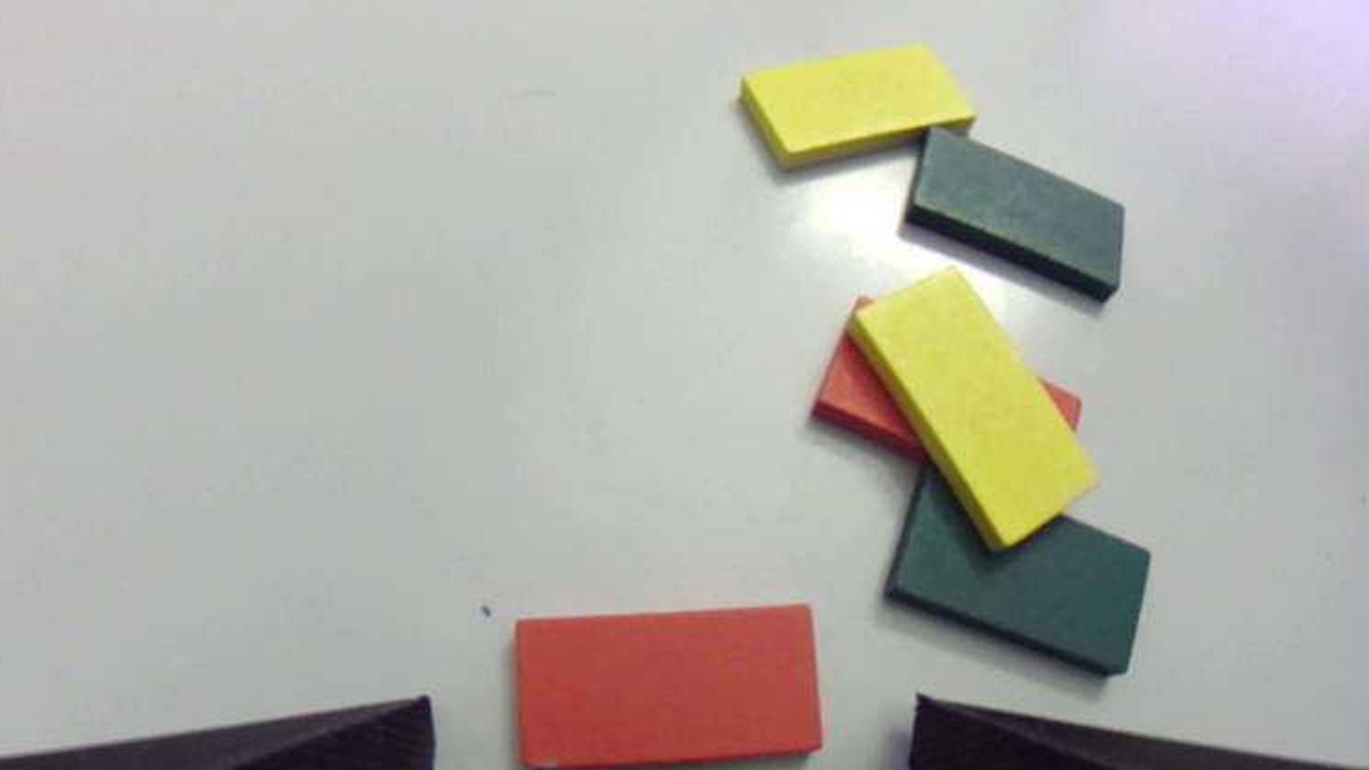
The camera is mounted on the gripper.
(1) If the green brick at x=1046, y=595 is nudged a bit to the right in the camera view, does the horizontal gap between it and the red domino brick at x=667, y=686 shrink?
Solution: no
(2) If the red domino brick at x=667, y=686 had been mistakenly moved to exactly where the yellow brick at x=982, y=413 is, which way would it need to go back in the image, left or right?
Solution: left
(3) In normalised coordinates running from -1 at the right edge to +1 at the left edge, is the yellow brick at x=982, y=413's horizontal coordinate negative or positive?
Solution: negative
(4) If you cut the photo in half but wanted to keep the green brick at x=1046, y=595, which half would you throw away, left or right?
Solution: left
